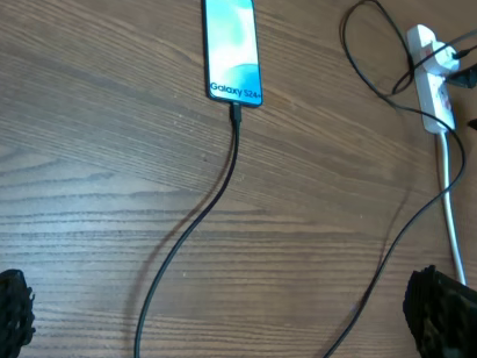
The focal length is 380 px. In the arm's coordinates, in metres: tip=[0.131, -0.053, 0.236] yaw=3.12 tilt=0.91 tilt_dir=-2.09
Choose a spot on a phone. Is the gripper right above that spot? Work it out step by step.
Phone: pixel (231, 51)
Going straight down, the gripper lands at: (42, 281)
Error right in the image ≈ 0.175 m
Error up in the image ≈ 0.267 m
Image right, in the arm's axes = (cos(yaw), sin(yaw)) = (cos(3.12), sin(3.12)) = (-1.000, 0.022)
Image up, in the arm's axes = (-sin(yaw), cos(yaw)) = (-0.022, -1.000)
Move = error right × image right + error up × image up = 0.175 × (-1.000, 0.022) + 0.267 × (-0.022, -1.000) = (-0.181, -0.263) m
Target = tip + move = (0.131, -0.053) + (-0.181, -0.263) = (-0.050, -0.316) m
Length of the move = √((-0.181)² + (-0.263)²) = 0.319 m
Lined up (within 0.02 m)? 0.319 ≥ 0.02, so no
